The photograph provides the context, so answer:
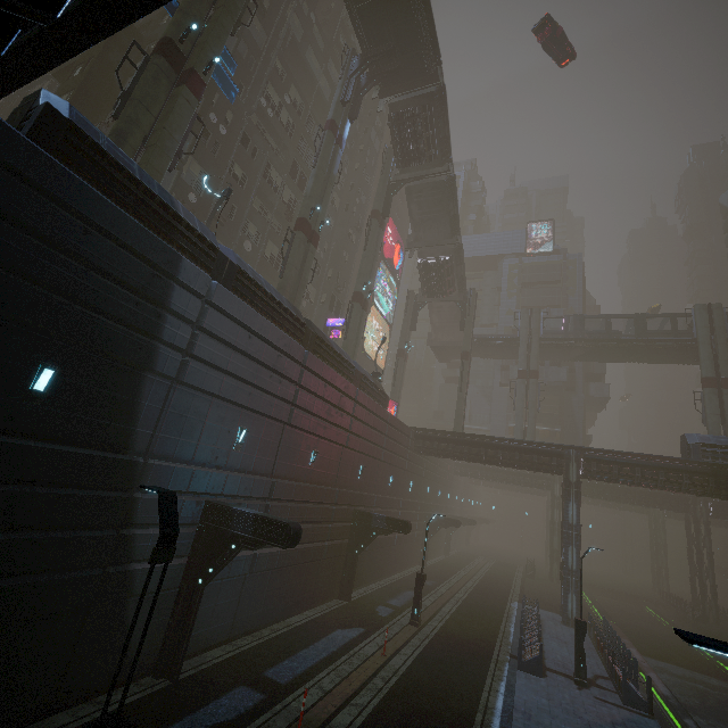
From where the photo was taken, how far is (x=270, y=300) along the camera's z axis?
15688mm

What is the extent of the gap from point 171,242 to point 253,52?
88.6 feet

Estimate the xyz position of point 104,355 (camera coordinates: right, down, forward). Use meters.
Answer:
(-6.71, -0.22, 9.40)

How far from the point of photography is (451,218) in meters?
37.3

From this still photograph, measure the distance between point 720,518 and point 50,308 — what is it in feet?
186

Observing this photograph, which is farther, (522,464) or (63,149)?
(522,464)

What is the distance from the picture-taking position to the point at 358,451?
22.9 metres

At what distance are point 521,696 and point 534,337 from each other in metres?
35.8

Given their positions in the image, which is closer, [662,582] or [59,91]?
[59,91]

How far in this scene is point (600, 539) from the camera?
235ft

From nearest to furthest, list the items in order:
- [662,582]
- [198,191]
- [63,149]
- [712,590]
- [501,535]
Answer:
[63,149] < [198,191] < [712,590] < [662,582] < [501,535]

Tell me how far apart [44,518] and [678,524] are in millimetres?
89451

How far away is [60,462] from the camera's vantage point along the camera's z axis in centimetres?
844

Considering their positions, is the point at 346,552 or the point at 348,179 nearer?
the point at 346,552

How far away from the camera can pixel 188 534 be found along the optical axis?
459 inches

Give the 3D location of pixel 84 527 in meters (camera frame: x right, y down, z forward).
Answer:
(-7.01, 4.10, 9.13)

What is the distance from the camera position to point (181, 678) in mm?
10867

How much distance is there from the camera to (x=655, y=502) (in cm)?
4084

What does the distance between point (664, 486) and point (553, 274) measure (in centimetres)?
4150

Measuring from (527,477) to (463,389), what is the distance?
1747 cm

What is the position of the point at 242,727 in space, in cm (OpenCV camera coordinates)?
(-312, 935, 937)

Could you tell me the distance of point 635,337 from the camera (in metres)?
40.4

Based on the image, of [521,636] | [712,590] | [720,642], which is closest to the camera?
[720,642]
